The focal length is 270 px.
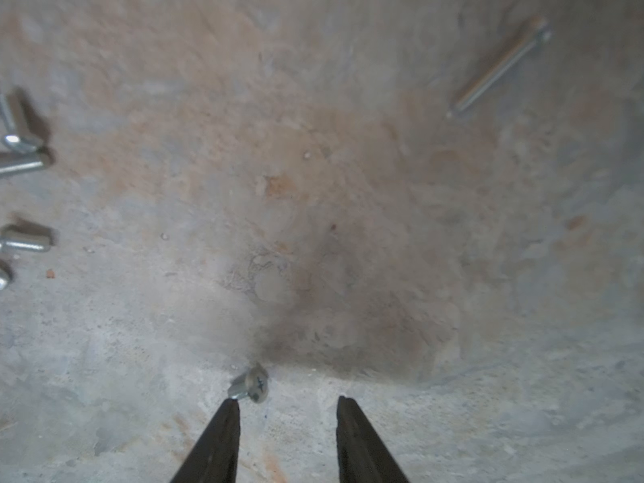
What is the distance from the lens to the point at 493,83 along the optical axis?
0.08 metres

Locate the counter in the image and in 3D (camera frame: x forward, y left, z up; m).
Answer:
[372, 188], at (0.087, -0.015, 0.015)

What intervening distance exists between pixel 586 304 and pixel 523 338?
22mm

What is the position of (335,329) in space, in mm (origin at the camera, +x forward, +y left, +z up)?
(101, -4, -31)

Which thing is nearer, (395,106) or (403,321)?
(395,106)

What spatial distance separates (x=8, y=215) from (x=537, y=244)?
17.6 centimetres

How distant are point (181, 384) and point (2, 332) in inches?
2.92

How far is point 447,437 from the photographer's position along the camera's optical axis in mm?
120

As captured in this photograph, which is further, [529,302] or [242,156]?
[529,302]

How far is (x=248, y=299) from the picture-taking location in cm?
9.5

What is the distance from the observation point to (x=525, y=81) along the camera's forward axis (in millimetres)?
82

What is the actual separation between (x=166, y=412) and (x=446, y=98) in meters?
0.15

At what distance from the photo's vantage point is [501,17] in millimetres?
78

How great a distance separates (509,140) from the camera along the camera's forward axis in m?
0.09

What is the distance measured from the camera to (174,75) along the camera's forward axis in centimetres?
7.4

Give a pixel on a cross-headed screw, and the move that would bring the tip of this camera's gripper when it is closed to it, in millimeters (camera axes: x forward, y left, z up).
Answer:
[254, 384], offset (11, 16, 2)

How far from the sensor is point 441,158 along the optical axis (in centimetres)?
8.6

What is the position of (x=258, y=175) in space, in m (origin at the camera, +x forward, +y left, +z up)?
(0.083, 0.020, 0.019)

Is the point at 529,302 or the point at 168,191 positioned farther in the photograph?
the point at 529,302
